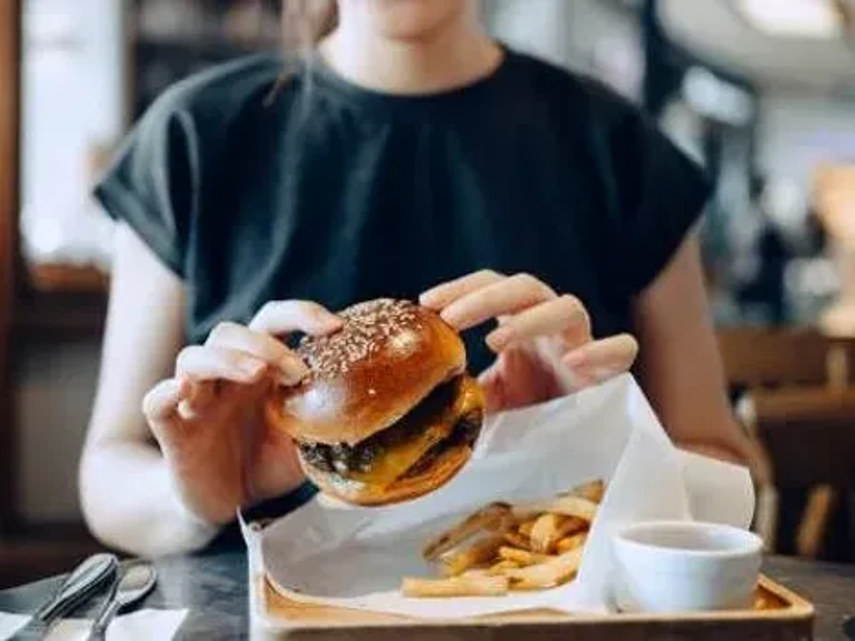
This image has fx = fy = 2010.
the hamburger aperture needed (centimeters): 11
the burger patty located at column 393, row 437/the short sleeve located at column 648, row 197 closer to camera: burger patty
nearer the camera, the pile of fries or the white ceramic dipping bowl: white ceramic dipping bowl
